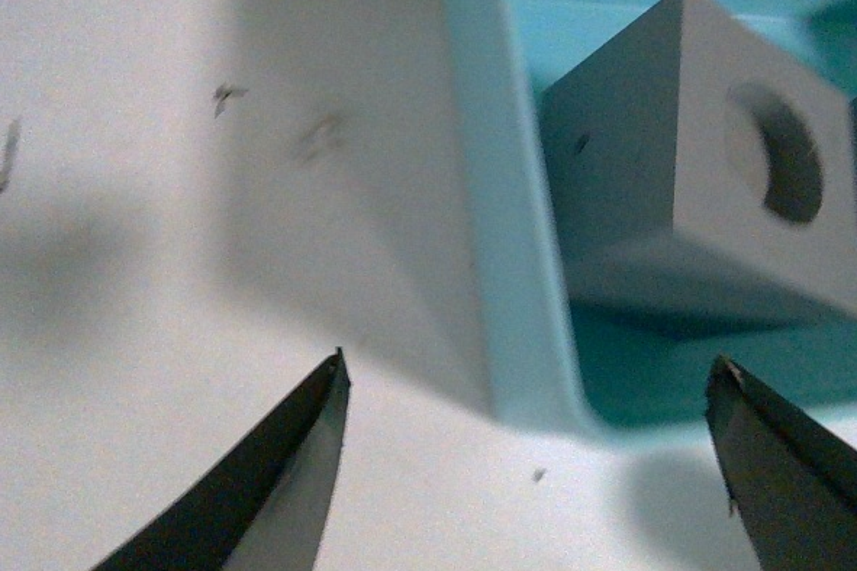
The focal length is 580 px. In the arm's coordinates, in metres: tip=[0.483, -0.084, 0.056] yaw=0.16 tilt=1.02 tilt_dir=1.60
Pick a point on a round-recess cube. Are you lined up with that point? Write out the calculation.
Round-recess cube: at (696, 173)
Going straight down, the gripper lands at: (404, 456)
Gap right in the image ≈ 0.073 m
Gap up in the image ≈ 0.074 m
Image right, in the arm's axes = (cos(yaw), sin(yaw)) = (cos(0.16), sin(0.16)) = (0.987, 0.159)
Image up, in the arm's axes = (-sin(yaw), cos(yaw)) = (-0.159, 0.987)
Move = gap right · image right + gap up · image up = 0.073 · (0.987, 0.159) + 0.074 · (-0.159, 0.987) = (0.060, 0.085) m
New position = tip + move = (0.483, -0.084) + (0.060, 0.085) = (0.543, 0.001) m
Length of the move = √(0.060² + 0.085²) = 0.104 m
Lined up (within 0.02 m)? 0.104 ≥ 0.02, so no
